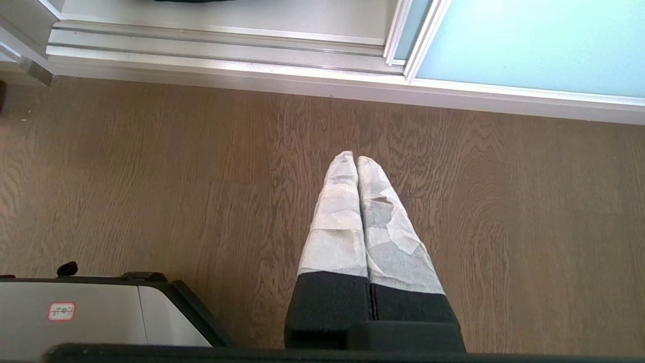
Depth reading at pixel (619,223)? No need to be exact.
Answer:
about 0.70 m
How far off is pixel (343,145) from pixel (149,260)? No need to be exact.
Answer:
about 0.47 m
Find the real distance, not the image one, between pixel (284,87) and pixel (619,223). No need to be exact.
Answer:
about 0.79 m
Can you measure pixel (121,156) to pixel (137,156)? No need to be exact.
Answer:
about 0.04 m
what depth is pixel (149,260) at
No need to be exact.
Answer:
about 0.66 m
